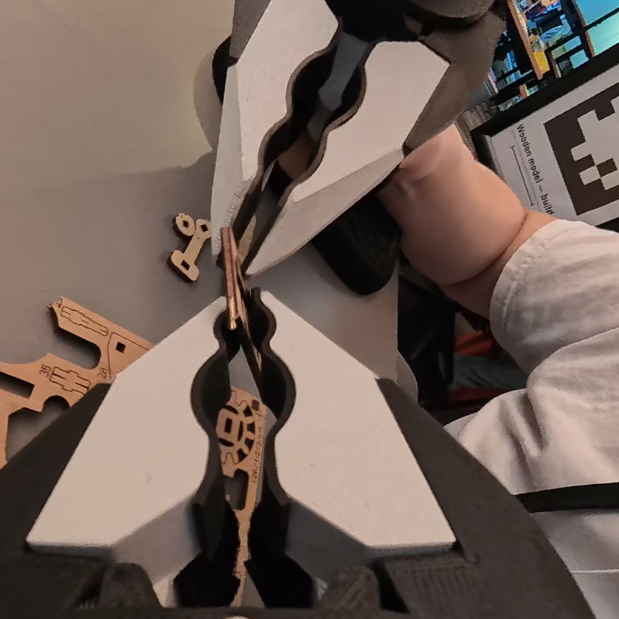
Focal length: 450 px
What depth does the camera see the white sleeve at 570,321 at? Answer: 36.0 centimeters
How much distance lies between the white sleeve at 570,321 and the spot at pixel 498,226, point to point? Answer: 9.3 centimeters
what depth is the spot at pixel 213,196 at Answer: 14.0 centimeters
